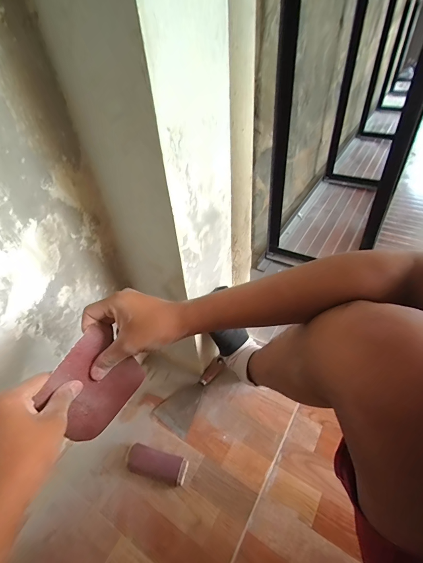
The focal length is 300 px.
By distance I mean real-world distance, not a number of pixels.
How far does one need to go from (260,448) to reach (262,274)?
54.1 cm

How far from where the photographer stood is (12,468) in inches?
9.14

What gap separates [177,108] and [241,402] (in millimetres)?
580

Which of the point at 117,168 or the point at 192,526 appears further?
the point at 192,526

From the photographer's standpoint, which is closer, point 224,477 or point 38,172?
point 38,172

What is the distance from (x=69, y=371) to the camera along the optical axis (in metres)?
0.324

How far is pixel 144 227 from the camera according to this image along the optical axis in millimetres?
454

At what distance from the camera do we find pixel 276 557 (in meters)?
0.482

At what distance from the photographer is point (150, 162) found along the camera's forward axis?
14.31 inches

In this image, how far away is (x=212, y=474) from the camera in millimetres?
570

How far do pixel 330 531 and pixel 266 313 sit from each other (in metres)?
0.440

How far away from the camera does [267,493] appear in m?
0.545

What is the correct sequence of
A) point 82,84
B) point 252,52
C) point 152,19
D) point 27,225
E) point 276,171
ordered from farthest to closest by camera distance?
point 276,171 > point 252,52 > point 27,225 > point 82,84 > point 152,19

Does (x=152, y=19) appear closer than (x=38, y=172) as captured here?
Yes

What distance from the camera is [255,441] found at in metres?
0.609

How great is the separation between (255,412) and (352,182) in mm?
1310

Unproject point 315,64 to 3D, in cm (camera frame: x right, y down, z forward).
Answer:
(34.5, -72.4, 99.5)

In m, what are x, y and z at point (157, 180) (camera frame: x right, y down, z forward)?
(-0.068, -0.128, 0.376)

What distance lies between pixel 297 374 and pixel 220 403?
353 mm

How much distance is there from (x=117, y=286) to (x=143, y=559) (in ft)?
1.499

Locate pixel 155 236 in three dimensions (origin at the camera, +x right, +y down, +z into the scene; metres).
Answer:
(-0.085, -0.069, 0.453)

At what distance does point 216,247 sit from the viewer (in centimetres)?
56.0

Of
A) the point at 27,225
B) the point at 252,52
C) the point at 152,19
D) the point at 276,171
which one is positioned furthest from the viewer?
the point at 276,171
